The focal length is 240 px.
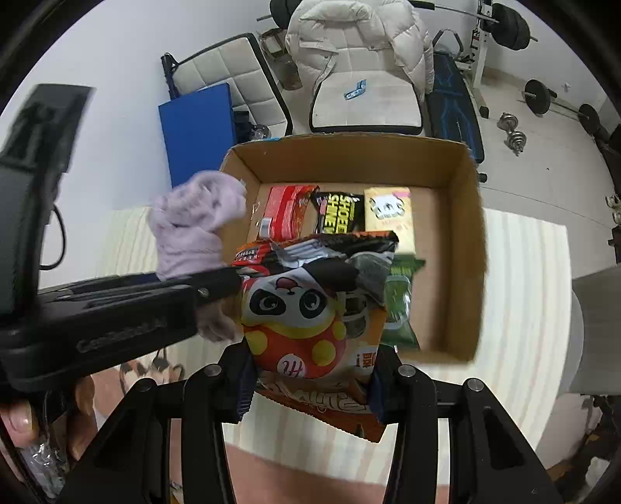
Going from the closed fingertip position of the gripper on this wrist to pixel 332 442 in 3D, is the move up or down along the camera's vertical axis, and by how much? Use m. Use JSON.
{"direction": "down", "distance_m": 0.235}

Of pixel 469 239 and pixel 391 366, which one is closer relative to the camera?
pixel 391 366

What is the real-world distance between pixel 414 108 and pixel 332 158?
2.232 ft

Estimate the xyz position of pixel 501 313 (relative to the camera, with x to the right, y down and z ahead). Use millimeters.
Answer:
(289, 73, 264)

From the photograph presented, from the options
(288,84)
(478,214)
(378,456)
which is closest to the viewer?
(478,214)

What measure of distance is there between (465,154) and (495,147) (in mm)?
1290

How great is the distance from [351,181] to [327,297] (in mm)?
313

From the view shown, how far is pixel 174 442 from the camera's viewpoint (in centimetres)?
35.6

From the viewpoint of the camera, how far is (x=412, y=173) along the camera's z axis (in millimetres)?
300

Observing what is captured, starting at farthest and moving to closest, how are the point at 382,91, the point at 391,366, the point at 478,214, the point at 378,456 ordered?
1. the point at 382,91
2. the point at 378,456
3. the point at 478,214
4. the point at 391,366

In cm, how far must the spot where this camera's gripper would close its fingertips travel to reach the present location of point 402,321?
16.8

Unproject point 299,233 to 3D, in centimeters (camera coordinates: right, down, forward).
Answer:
(-1.2, -4.5, 35.8)

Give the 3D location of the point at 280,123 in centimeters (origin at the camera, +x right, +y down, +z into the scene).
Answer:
(-10.7, -56.1, 82.9)

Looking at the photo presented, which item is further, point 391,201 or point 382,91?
point 382,91

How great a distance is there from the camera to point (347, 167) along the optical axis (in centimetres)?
32.4

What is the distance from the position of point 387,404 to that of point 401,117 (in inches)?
35.87

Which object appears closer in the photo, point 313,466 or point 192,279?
point 192,279

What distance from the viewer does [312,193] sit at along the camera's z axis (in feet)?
1.153

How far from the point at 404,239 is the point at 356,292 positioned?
0.221 m

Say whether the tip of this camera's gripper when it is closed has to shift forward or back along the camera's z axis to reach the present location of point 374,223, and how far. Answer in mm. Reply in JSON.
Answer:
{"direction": "forward", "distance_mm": 159}

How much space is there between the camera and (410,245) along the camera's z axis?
0.886 ft

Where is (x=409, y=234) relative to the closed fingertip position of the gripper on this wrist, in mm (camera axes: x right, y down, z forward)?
(123, -72, 143)

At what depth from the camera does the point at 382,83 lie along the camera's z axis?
75.0cm

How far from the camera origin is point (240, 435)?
0.328m

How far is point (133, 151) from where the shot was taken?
59.8 cm

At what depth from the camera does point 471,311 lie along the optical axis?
20.1 cm

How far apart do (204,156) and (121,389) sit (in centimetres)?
80.4
